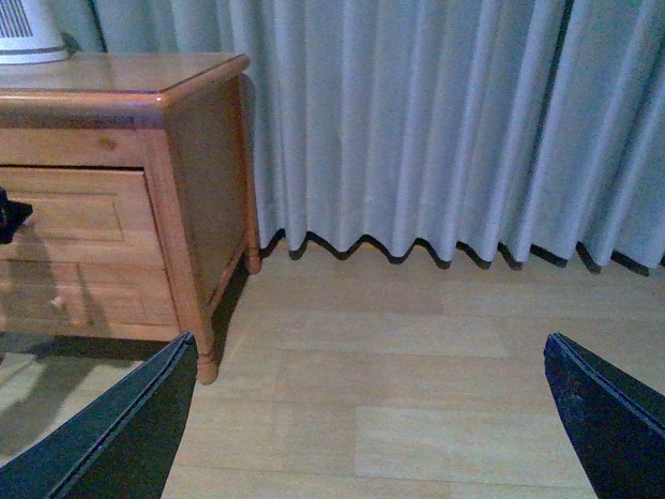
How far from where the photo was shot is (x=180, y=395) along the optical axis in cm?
9.0

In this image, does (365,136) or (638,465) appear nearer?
(638,465)

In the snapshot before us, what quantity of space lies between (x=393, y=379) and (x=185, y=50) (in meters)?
0.76

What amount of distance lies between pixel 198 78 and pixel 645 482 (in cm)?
62.5

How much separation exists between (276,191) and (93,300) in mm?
511

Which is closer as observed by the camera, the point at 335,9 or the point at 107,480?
the point at 107,480

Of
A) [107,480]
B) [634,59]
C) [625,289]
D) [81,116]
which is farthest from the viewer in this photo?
[625,289]

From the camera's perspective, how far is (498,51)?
2.798ft

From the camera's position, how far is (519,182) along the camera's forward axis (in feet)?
3.25

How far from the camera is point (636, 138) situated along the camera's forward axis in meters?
0.88

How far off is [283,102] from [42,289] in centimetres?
56.1

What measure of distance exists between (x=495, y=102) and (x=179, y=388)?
0.96 m

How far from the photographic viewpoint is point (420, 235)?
1.09 m

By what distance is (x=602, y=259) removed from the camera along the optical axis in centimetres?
103.5

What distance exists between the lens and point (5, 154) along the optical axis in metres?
0.54

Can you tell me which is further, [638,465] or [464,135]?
[464,135]

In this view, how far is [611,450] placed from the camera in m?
0.08

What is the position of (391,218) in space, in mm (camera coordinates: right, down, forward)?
(145, -75, 1050)

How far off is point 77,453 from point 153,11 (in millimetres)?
1021

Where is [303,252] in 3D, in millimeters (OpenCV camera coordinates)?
(-79, 8, 1171)

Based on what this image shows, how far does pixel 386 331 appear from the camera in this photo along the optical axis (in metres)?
0.89

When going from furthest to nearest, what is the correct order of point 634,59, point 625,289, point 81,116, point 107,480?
1. point 625,289
2. point 634,59
3. point 81,116
4. point 107,480

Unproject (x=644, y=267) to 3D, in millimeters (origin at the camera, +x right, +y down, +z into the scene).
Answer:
(808, 46, 1093)
